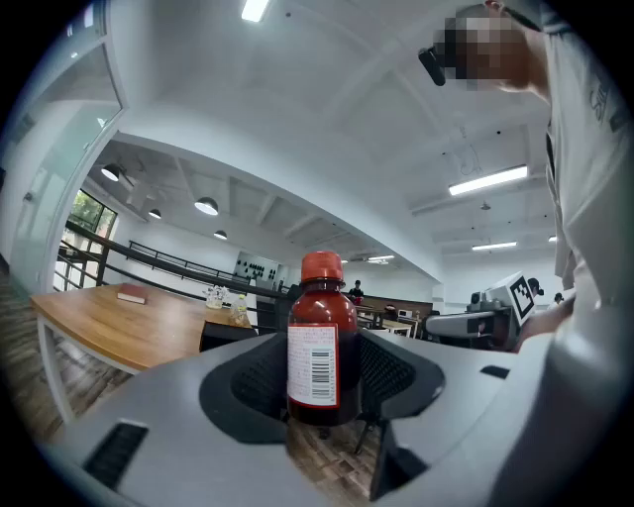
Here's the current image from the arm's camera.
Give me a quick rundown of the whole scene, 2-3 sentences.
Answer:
A fisheye view from a gripper shows a dark reddish-brown bottle with a red cap and a white barcode label between the jaws. Behind it is a bright, white-walled indoor space with a wooden table on the left and dark railings. A person with a pixelated face stands at the right edge.
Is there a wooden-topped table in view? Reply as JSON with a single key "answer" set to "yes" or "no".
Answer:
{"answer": "yes"}
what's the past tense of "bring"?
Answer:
brought
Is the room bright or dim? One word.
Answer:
Bright
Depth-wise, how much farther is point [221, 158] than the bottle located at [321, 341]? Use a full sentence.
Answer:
The depth offset of point [221, 158] relative to the bottle located at [321, 341] is 1.21 m.
